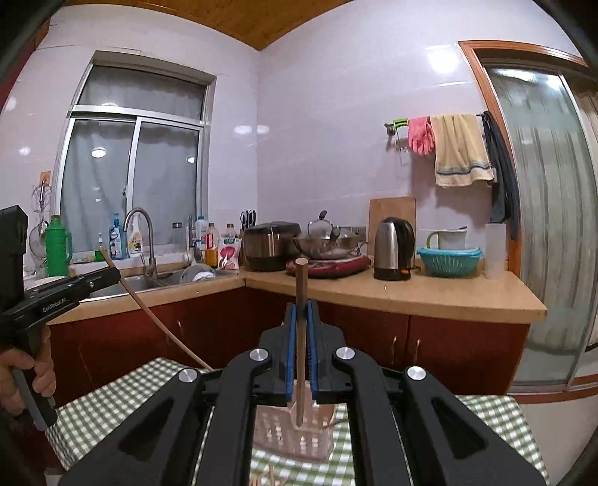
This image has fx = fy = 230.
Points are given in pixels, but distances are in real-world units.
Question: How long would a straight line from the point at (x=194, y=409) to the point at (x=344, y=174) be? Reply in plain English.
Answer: I get 136.5 cm.

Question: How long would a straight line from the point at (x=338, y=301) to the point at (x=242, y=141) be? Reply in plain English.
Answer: I get 153.6 cm.

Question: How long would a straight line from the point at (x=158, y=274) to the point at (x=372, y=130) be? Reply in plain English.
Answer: I get 145.1 cm.

